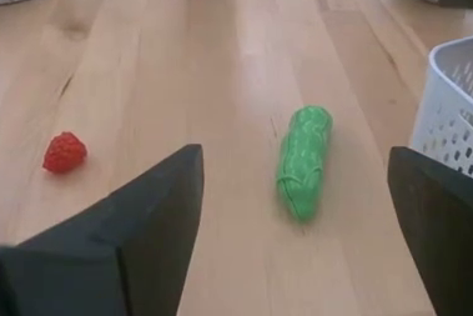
Query: To put the strawberry located at (65, 153) where the cucumber located at (303, 160) is, should it go right or left in the photo?
Result: Right
Query: Compared with 0.5 in, is the strawberry located at (65, 153) wider?
Result: Yep
Query: Is the cucumber located at (303, 160) broader than 3 in?
Result: Nope
